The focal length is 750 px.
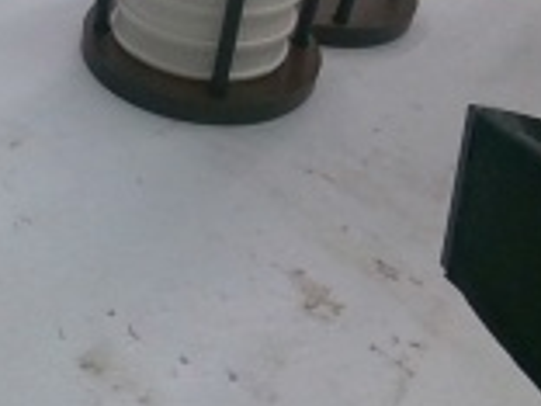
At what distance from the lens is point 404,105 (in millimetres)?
351

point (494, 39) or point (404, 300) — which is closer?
point (404, 300)

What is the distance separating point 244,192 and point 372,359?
0.075m

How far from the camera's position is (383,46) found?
0.391 metres

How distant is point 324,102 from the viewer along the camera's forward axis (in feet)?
1.108

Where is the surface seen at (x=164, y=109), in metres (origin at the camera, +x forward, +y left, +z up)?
(0.299, 0.043, 0.038)

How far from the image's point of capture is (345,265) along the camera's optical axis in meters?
0.263

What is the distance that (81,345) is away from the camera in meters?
0.210

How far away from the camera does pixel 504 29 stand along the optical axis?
0.440 meters

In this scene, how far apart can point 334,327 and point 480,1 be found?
0.947ft

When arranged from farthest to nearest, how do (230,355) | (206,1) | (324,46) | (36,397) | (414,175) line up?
1. (324,46)
2. (414,175)
3. (206,1)
4. (230,355)
5. (36,397)

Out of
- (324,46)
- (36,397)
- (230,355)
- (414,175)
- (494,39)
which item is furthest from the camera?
(494,39)

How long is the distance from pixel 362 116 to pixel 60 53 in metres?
0.134

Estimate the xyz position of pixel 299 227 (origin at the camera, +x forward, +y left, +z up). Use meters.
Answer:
(0.271, -0.009, -0.008)

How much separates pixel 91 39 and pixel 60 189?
0.091 m

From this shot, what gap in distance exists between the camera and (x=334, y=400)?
0.722 ft

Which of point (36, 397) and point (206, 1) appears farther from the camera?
point (206, 1)

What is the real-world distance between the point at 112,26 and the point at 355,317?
0.531ft

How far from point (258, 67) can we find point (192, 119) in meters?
0.036

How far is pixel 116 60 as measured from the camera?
1.001 ft

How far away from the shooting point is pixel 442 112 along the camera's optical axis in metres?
0.353

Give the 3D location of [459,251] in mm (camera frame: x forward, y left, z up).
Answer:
(111, -25, -6)
